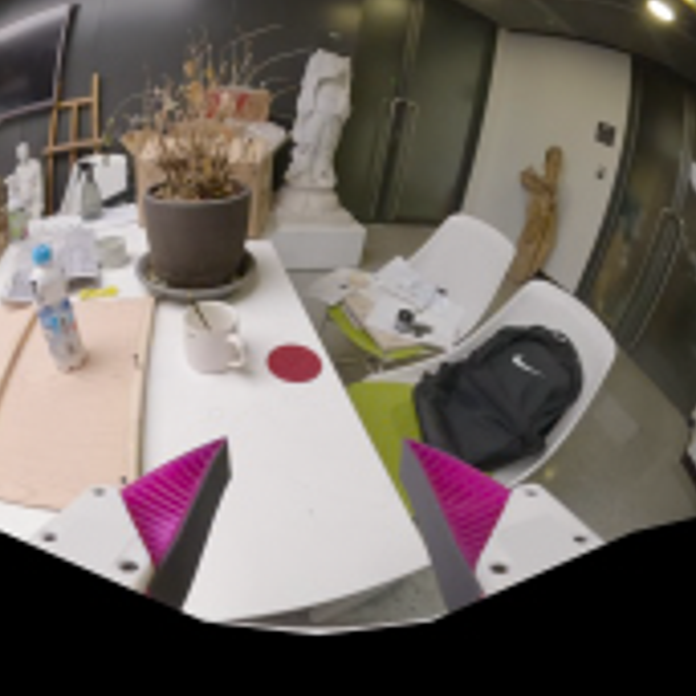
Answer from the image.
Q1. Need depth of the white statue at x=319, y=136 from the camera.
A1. The picture puts the white statue at x=319, y=136 at a depth of 210.9 centimetres.

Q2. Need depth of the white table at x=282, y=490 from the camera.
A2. The picture puts the white table at x=282, y=490 at a depth of 40.3 centimetres.

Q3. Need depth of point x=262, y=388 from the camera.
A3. The picture puts point x=262, y=388 at a depth of 52.6 centimetres.

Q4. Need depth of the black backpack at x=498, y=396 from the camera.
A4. The picture puts the black backpack at x=498, y=396 at a depth of 81.3 centimetres.

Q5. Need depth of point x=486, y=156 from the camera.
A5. The picture puts point x=486, y=156 at a depth of 344.1 centimetres.

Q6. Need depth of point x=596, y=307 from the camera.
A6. The picture puts point x=596, y=307 at a depth of 276.1 centimetres.

